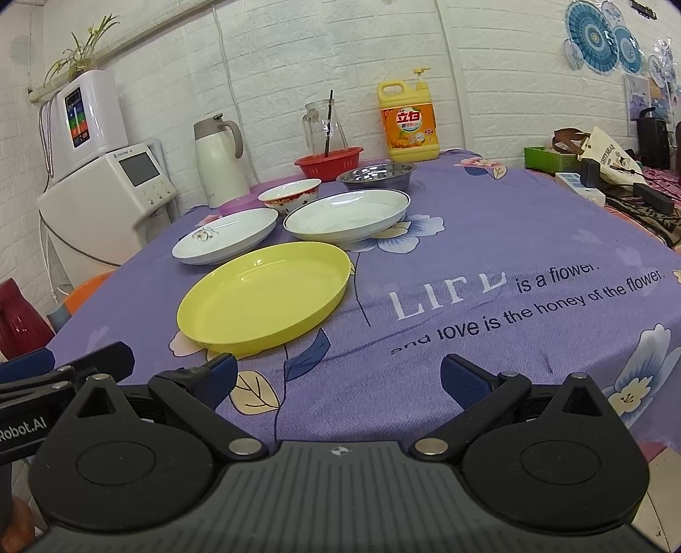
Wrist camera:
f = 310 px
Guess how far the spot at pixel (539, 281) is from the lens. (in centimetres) 23.0 centimetres from the camera.
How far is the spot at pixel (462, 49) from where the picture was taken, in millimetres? That's 727 millimetres.
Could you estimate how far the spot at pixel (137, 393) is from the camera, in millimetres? The camera is 73 millimetres from the spot at pixel (137, 393).
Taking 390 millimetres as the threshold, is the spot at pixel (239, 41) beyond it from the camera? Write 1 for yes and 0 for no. 1
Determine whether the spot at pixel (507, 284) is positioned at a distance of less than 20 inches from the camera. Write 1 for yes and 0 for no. 1
